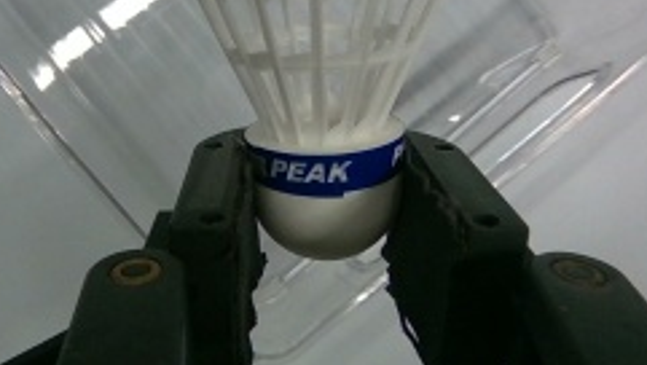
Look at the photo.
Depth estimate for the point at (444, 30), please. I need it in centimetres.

21.9 cm

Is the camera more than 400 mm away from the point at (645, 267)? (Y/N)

N

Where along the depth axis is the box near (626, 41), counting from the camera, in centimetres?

23.0 cm

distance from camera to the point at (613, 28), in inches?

9.0 in

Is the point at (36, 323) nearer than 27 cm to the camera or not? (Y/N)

Y

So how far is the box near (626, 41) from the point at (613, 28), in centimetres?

0.7 cm

